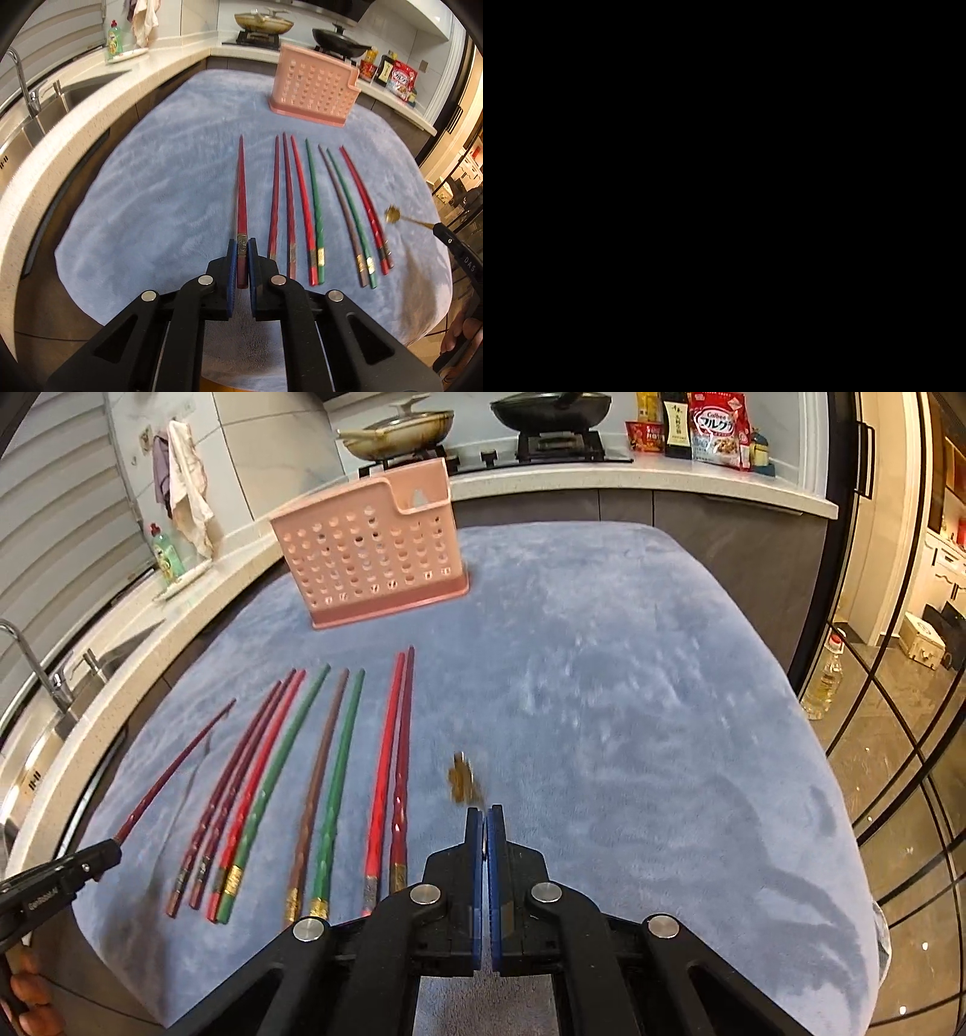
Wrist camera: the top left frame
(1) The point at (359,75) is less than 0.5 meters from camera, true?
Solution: nope
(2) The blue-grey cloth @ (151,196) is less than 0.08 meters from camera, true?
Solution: nope
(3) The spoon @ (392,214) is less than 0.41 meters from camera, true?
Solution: yep
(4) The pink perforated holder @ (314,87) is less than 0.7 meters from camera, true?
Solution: yep
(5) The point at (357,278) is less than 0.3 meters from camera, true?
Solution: yep
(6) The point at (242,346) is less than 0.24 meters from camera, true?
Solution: yep
